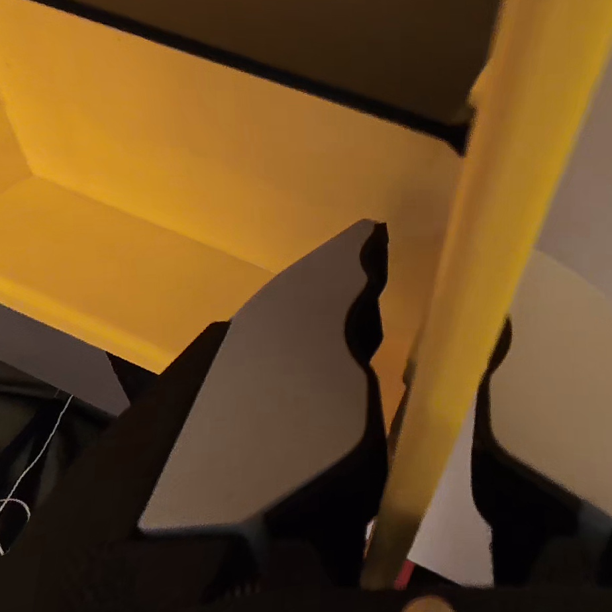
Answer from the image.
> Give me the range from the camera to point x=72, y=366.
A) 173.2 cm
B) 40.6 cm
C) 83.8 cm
B
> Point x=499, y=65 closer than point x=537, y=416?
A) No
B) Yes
B
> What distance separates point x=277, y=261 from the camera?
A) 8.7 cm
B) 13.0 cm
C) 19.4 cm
C
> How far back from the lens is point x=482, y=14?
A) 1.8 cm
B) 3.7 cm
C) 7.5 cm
C
